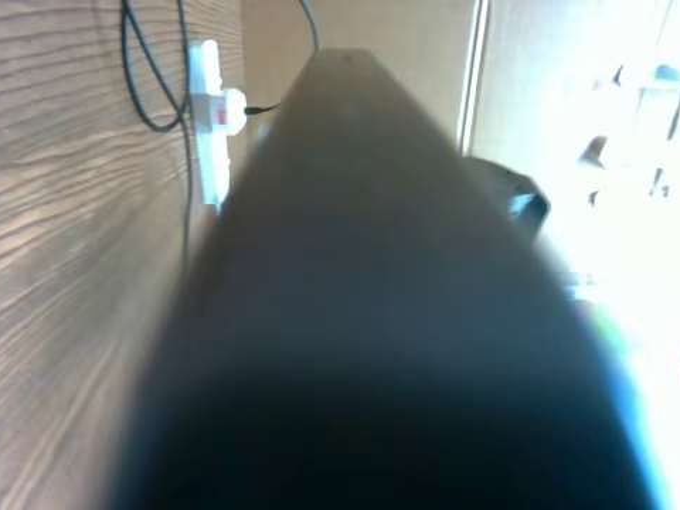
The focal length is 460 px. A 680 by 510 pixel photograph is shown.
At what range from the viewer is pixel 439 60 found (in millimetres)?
878

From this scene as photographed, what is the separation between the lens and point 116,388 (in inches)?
14.47

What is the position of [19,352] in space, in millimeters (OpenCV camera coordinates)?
(-181, 55, 245)

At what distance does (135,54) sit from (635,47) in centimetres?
89.3

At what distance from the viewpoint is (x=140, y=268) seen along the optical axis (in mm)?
411

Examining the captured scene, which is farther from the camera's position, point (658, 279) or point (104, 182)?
point (658, 279)

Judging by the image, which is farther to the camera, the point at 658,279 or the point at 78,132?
the point at 658,279

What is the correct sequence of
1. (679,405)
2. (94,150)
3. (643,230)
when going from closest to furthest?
(94,150), (643,230), (679,405)

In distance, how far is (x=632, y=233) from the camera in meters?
1.030

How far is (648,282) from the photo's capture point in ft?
3.545

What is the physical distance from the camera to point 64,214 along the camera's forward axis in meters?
0.288

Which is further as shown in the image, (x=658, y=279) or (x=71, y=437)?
(x=658, y=279)

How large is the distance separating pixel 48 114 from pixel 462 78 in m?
0.787

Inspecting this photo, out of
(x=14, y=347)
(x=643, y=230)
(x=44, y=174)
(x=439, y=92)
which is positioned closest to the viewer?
(x=14, y=347)

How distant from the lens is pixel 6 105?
0.757ft

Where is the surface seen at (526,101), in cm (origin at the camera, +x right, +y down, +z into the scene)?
(35.7, -29.6, 91.4)

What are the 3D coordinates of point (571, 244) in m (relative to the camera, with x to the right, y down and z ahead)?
(0.502, -0.023, 1.040)

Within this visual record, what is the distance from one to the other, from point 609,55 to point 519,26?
7.11 inches

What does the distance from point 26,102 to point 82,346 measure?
16.6 centimetres

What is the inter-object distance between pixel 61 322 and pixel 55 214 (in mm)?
70

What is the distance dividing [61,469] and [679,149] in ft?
3.729

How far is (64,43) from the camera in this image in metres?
0.282

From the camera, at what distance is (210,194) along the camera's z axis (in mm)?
611
